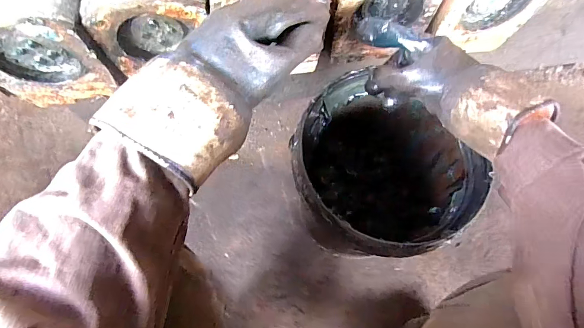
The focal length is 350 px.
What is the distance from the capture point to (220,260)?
79.9 centimetres

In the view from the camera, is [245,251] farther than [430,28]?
Yes

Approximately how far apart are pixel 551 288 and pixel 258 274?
1.995 feet

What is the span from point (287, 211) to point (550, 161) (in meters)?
0.593

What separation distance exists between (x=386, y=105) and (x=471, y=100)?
0.445ft

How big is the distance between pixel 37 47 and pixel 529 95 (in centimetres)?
58.6

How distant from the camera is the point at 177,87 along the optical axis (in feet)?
0.856

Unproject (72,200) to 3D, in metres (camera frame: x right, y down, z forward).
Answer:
(-0.152, 0.025, 0.242)

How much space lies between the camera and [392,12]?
0.525 m

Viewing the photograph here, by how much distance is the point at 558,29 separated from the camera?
77.0 cm

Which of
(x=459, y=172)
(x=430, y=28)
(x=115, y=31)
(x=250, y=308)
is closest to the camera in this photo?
(x=115, y=31)

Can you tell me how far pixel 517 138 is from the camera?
1.104ft

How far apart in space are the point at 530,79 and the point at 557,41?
0.688 ft

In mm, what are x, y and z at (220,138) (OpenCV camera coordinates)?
(-55, -20, 267)

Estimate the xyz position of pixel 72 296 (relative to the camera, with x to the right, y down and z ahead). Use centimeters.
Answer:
(-14.3, 8.6, 22.8)

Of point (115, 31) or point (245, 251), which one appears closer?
point (115, 31)

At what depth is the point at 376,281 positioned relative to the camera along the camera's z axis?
0.797m

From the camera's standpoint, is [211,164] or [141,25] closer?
[211,164]

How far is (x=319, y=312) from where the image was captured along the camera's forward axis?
782 millimetres

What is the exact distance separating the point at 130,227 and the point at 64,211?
0.153ft

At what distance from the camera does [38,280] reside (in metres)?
0.224

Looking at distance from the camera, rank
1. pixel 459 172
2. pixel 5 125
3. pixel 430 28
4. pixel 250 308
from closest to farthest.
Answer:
1. pixel 430 28
2. pixel 459 172
3. pixel 250 308
4. pixel 5 125

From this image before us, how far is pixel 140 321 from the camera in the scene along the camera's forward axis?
253 millimetres
